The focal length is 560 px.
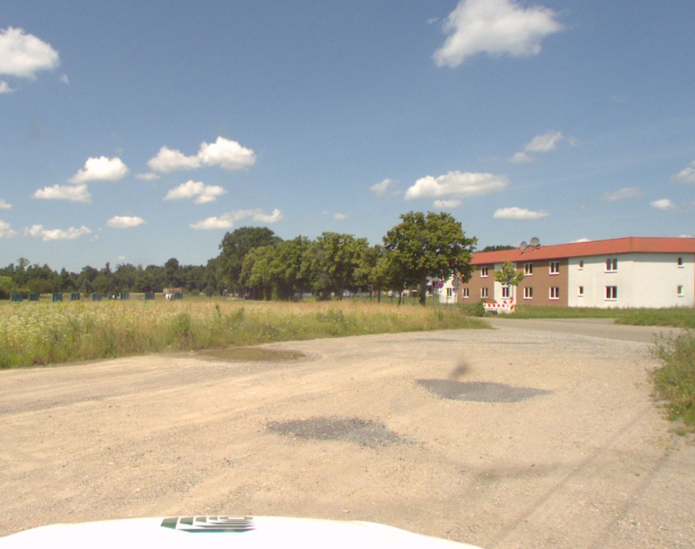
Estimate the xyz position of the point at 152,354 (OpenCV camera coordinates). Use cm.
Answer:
(-548, 221, 1499)

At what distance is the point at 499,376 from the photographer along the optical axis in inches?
455

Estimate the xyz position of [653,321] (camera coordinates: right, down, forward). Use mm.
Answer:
(14999, 2534, 34208)

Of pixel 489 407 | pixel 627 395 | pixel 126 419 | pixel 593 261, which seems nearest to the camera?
pixel 126 419

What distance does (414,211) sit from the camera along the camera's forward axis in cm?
5917

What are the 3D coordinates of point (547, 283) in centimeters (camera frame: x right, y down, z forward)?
(2159, 127, 7311)

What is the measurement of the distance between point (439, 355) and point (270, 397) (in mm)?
8026

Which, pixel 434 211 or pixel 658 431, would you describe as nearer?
pixel 658 431

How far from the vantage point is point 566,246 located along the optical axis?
7545 centimetres

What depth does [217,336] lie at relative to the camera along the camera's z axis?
18.0 m

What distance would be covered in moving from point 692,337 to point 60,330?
13.1 m

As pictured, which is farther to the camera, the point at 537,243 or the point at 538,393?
the point at 537,243

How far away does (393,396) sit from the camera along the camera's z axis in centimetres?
897

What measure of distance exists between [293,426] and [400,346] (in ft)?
41.6

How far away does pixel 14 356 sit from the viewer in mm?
11745

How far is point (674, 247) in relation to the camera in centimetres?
6592

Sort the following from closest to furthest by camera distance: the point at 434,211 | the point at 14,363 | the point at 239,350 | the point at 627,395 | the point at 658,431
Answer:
1. the point at 658,431
2. the point at 627,395
3. the point at 14,363
4. the point at 239,350
5. the point at 434,211

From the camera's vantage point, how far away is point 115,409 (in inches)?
286

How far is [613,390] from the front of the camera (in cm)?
1002

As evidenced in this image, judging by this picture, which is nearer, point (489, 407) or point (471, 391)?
point (489, 407)

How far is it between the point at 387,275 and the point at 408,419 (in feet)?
187

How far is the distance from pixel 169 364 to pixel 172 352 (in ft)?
9.60

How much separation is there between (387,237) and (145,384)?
50296 millimetres
